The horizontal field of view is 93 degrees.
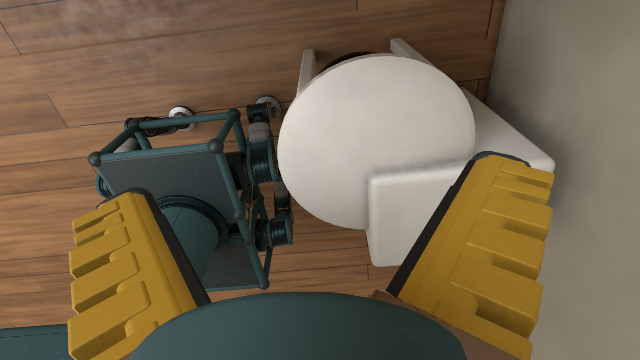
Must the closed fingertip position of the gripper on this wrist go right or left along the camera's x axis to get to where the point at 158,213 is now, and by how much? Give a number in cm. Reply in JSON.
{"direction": "left", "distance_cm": 4.9}

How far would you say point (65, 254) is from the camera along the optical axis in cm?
153.4

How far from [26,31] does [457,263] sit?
4.571ft

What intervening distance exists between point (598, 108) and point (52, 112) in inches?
64.18

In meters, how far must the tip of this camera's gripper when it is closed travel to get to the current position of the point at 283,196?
1.004

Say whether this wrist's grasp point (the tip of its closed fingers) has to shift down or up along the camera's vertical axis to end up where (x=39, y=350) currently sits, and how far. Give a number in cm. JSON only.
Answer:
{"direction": "down", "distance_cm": 19.5}

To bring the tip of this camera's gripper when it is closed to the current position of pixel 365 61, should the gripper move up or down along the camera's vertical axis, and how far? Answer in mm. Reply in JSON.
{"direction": "up", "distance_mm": 230}

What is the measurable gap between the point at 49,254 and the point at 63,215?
0.321 m

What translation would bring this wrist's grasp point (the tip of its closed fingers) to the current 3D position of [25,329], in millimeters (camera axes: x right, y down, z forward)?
(-375, 183, 275)

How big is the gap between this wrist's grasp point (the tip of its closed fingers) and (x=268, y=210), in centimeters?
129.0

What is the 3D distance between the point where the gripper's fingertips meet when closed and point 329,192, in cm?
60.4

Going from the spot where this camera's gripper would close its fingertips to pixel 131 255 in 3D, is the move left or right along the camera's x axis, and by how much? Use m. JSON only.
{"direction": "left", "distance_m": 0.046}

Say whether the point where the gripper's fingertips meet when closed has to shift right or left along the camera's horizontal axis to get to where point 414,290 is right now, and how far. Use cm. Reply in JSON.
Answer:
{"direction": "right", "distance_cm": 2.3}

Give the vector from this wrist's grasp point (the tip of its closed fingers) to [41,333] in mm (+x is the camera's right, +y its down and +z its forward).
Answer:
(-347, 185, 267)

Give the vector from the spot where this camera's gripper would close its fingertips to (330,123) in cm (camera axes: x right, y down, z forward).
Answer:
(2.5, -12.4, 50.4)

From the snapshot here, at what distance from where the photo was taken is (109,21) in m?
0.946

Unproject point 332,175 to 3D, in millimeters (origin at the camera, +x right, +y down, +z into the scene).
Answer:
(28, -10, 691)

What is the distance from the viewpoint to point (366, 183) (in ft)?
2.298

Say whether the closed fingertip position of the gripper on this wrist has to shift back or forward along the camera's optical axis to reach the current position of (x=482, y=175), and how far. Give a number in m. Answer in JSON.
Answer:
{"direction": "back", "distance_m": 0.026}

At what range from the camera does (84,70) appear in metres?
1.028
